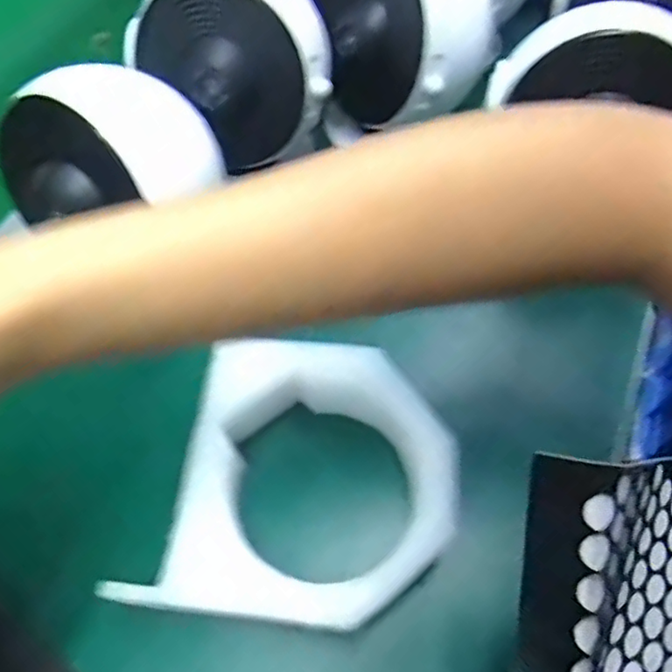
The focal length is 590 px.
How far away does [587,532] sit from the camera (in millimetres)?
156

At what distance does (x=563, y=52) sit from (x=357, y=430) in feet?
0.686

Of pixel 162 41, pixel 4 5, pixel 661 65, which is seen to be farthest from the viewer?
pixel 4 5

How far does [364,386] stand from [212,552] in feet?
0.321

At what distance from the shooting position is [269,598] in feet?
0.783

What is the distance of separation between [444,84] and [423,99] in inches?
0.55

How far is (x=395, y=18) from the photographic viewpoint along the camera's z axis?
32.2 cm

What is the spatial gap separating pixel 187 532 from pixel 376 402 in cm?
10.0

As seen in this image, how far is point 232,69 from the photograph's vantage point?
31.7cm

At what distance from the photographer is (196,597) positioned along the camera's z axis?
23.8cm

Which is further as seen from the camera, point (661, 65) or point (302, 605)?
point (661, 65)

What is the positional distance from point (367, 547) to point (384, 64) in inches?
10.68

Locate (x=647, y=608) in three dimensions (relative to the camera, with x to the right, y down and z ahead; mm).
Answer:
(101, 89, 194)

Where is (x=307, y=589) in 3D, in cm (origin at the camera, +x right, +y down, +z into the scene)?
(-1.2, 10.3, 24.1)

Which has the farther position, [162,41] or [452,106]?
[452,106]

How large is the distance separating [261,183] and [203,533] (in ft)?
0.521

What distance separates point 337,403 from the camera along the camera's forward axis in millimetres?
296

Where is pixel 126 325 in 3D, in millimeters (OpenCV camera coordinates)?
(-50, -2, 141)

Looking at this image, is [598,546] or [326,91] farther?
[326,91]

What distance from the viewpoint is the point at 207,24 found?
30.3 cm

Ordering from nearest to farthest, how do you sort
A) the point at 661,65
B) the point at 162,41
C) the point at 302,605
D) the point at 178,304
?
the point at 178,304
the point at 302,605
the point at 661,65
the point at 162,41

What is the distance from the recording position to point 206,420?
0.273m

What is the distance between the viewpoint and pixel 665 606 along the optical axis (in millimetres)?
197
